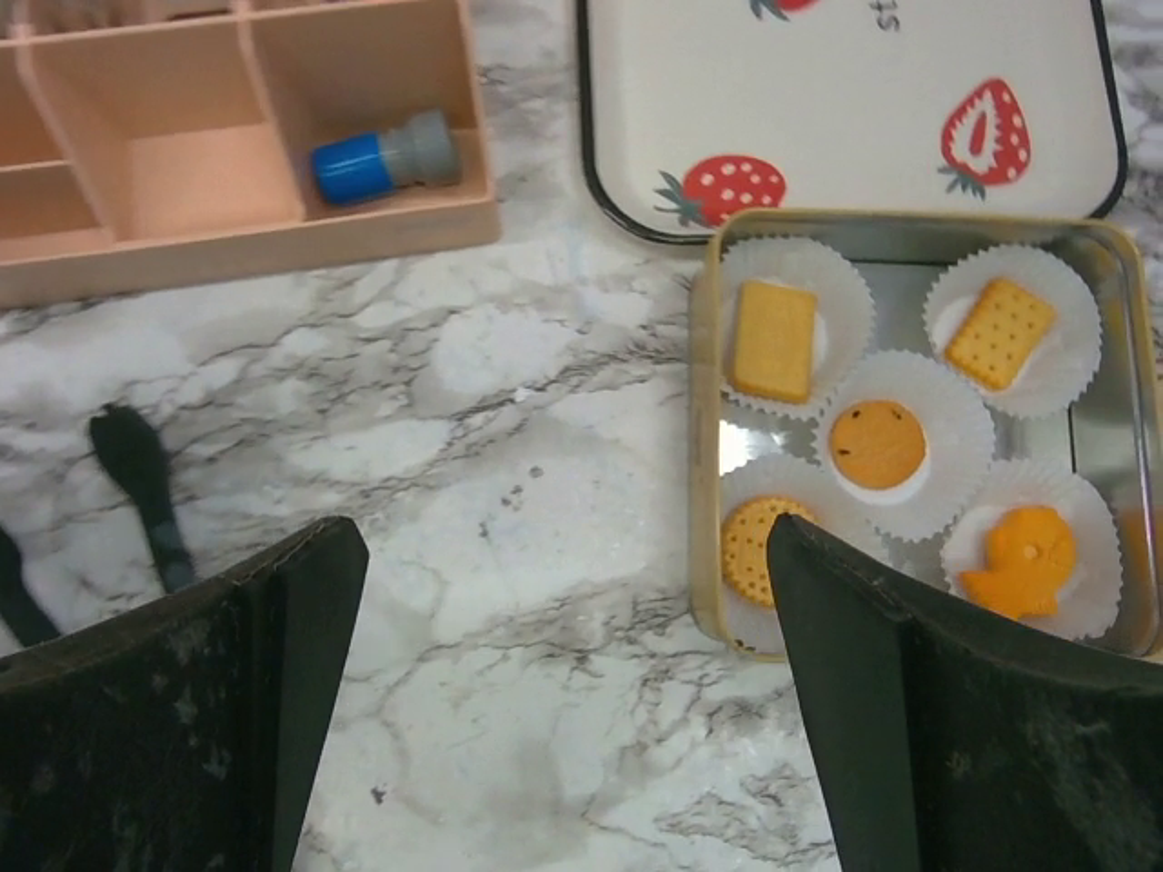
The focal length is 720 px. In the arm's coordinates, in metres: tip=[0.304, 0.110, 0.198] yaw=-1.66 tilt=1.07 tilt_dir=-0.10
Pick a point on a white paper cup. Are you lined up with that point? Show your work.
White paper cup: pixel (936, 464)
Spot straight below the gripper: (571, 564)
Error right in the picture ≈ 0.169 m
Error up in the picture ≈ 0.043 m
Picture right, in the arm's axes = (cos(yaw), sin(yaw)) = (cos(-1.66), sin(-1.66)) = (-0.089, -0.996)
Picture up, in the arm's axes = (-sin(yaw), cos(yaw)) = (0.996, -0.089)
Move = error right × picture right + error up × picture up = 0.169 × (-0.089, -0.996) + 0.043 × (0.996, -0.089) = (0.028, -0.172) m
Target = tip + move = (0.304, 0.110) + (0.028, -0.172) = (0.332, -0.062) m
Distance to move = √(0.028² + (-0.172)²) = 0.174 m
Lined up (within 0.02 m)? 0.174 ≥ 0.02, so no
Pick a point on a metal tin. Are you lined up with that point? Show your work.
Metal tin: pixel (700, 456)
Spot straight below the gripper: (571, 564)
Error right in the picture ≈ 0.055 m
Error up in the picture ≈ 0.043 m
Picture right, in the arm's axes = (cos(yaw), sin(yaw)) = (cos(-1.66), sin(-1.66)) = (-0.089, -0.996)
Picture up, in the arm's axes = (-sin(yaw), cos(yaw)) = (0.996, -0.089)
Move = error right × picture right + error up × picture up = 0.055 × (-0.089, -0.996) + 0.043 × (0.996, -0.089) = (0.038, -0.059) m
Target = tip + move = (0.304, 0.110) + (0.038, -0.059) = (0.342, 0.051) m
Distance to move = √(0.038² + (-0.059)²) = 0.070 m
Lined up (within 0.02 m)? 0.070 ≥ 0.02, so no
